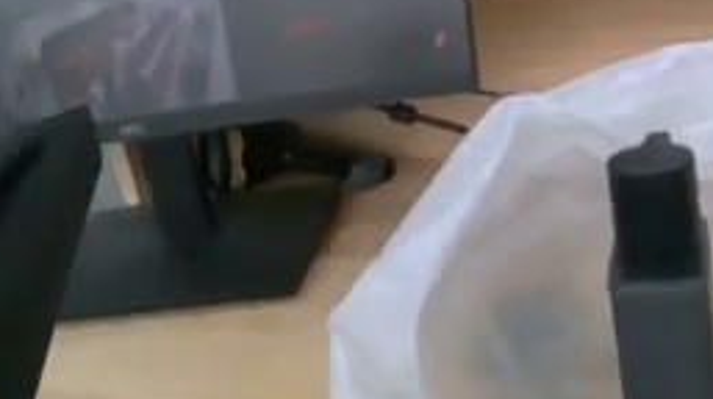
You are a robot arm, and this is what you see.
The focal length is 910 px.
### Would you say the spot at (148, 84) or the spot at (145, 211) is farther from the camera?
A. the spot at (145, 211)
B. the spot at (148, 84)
A

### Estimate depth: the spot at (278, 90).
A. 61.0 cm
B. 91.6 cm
A

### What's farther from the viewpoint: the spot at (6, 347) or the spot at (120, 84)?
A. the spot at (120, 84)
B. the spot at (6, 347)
A

